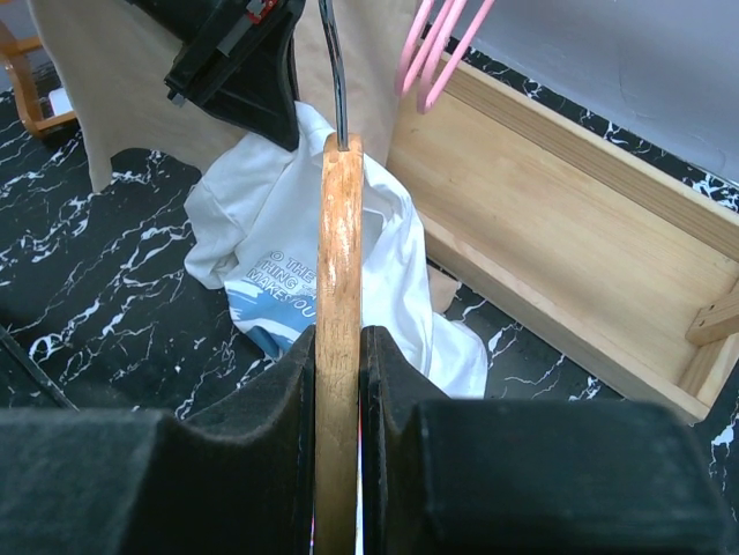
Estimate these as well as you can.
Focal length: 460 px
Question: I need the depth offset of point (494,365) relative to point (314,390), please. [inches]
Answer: It's 15.1 in deeper.

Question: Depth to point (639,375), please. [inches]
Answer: That's 16.8 in.

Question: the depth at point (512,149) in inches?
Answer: The depth is 23.4 in.

